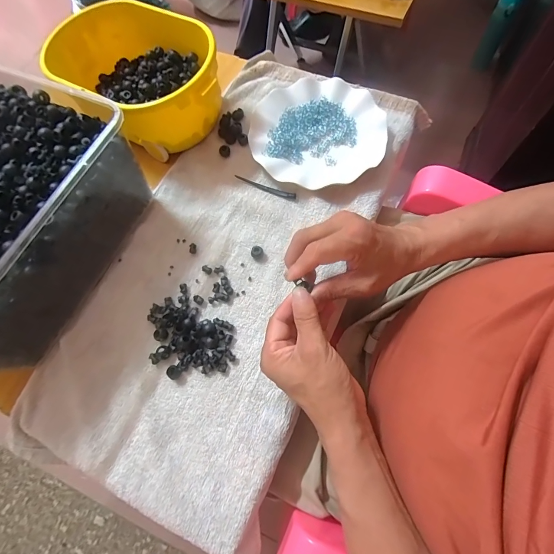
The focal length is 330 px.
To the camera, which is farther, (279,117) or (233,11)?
(233,11)

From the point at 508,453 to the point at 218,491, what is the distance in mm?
254

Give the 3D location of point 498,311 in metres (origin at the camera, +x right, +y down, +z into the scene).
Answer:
(0.182, 0.028, 0.268)

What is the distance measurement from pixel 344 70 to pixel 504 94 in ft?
2.201

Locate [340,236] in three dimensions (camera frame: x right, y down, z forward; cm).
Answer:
(5.6, -3.6, 28.7)

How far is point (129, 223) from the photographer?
411mm

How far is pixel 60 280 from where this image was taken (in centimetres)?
34.7

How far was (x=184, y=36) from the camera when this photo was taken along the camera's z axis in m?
0.441

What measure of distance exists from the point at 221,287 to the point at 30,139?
0.823 feet

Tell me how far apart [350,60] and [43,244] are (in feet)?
4.480

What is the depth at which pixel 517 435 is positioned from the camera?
215mm

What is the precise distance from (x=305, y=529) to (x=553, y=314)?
1.012 ft

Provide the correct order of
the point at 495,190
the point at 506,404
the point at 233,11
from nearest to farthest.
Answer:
the point at 506,404 → the point at 495,190 → the point at 233,11

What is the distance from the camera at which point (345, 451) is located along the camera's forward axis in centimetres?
26.8

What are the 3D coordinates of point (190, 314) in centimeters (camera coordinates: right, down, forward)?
(-10.2, 4.4, 38.5)

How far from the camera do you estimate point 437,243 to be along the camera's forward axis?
0.324m

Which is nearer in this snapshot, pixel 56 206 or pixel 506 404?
pixel 506 404

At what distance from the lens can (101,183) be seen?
34.1cm

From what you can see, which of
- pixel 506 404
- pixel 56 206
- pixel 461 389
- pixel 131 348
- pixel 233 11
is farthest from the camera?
pixel 233 11

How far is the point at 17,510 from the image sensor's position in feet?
2.581

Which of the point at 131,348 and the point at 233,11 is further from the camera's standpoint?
the point at 233,11

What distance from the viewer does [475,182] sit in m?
0.425

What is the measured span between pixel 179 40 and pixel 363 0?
34.9cm
